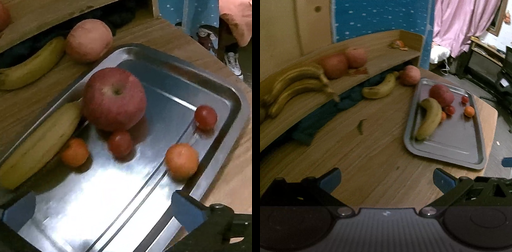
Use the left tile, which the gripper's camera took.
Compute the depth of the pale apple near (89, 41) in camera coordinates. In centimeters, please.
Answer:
Approx. 28 centimeters.
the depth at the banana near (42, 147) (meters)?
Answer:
Approx. 0.21 meters.
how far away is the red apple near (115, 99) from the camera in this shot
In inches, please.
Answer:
Approx. 9 inches.
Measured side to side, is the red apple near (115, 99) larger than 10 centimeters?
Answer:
No.
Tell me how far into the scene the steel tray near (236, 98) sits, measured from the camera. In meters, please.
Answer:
Approx. 0.23 meters.
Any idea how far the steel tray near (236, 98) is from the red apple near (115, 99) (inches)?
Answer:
Approx. 6 inches.
